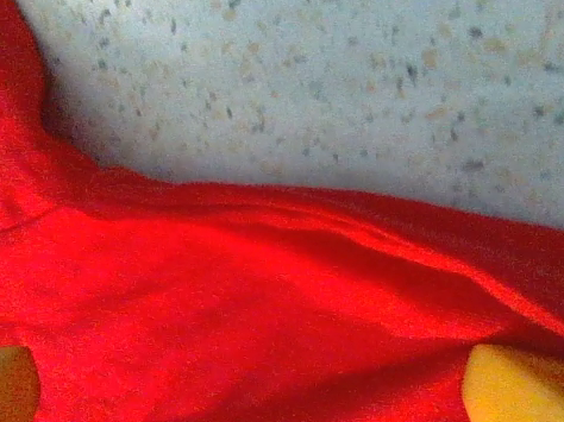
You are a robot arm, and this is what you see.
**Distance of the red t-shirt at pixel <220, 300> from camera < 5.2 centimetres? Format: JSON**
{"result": false}

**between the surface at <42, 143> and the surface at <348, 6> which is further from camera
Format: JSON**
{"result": "surface at <42, 143>"}

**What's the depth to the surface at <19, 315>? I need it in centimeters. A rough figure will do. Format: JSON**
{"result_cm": 15}

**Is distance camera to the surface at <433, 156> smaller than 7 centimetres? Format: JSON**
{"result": false}

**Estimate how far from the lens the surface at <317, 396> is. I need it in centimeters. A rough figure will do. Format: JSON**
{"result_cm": 11}

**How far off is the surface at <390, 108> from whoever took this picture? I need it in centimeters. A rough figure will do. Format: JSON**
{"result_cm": 10}

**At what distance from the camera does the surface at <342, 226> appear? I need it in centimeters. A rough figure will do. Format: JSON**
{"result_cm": 10}

